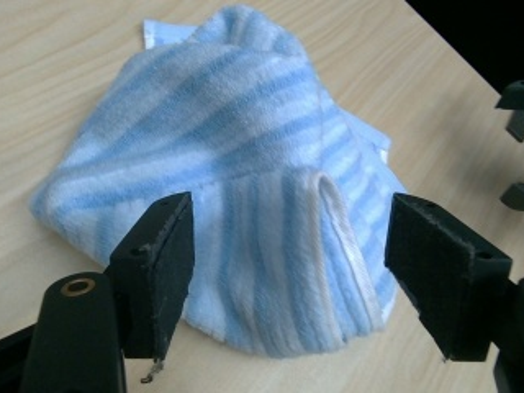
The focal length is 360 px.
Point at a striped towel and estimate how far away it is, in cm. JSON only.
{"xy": [218, 123], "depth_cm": 15.7}
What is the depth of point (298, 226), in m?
0.14
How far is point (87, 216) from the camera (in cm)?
15.3
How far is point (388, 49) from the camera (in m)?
0.33
